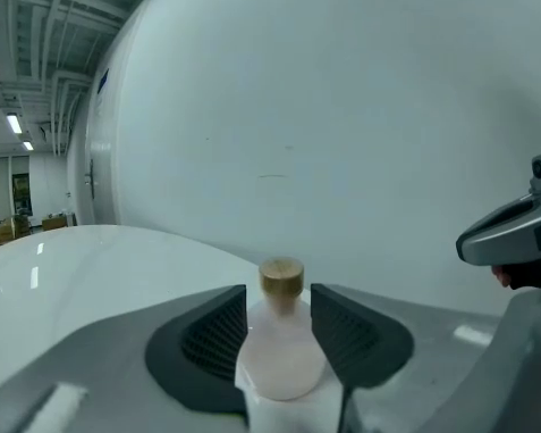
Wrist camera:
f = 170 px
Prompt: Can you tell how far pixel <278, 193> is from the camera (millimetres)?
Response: 300

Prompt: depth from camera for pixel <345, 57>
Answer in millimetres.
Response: 197

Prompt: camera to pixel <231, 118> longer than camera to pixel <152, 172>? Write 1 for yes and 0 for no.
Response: 0

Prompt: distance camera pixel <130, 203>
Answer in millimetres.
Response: 593

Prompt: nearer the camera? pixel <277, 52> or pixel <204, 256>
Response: pixel <277, 52>

